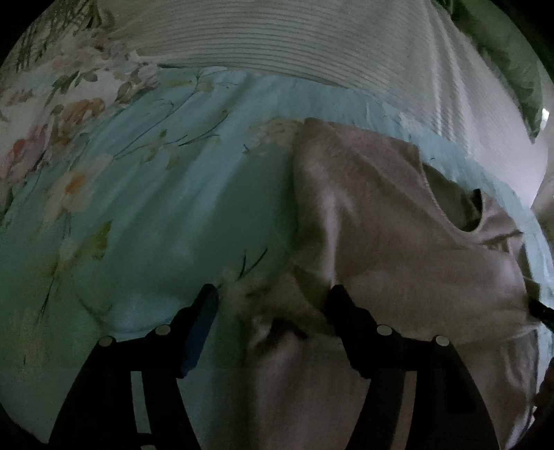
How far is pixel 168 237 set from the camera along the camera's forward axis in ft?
0.440

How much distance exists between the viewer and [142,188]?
0.151 meters

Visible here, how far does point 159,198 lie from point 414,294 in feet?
0.678

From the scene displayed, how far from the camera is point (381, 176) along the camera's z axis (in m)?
0.184

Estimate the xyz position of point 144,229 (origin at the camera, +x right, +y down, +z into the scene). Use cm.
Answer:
(-9.2, -0.4, 13.4)

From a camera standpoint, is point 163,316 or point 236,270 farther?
point 236,270

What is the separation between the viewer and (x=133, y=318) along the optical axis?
0.102 meters

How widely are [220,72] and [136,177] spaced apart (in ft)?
0.735

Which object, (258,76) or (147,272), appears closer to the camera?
(147,272)

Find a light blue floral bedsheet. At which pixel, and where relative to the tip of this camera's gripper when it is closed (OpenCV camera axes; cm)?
[155, 207], offset (-8.8, -5.5, 1.4)

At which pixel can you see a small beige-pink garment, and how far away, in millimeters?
[381, 225], 157 millimeters

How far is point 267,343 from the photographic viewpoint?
10.6 cm

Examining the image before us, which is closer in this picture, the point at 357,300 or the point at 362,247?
the point at 357,300

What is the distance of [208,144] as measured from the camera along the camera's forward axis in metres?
0.182

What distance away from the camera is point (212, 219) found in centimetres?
14.6

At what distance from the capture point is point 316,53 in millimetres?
240

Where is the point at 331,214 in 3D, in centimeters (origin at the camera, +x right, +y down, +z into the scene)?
(4.1, -1.4, 14.6)

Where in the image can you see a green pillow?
(501,52)

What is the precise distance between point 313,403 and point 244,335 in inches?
2.21

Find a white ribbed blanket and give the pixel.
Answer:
(277, 37)

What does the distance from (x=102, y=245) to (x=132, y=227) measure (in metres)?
0.029
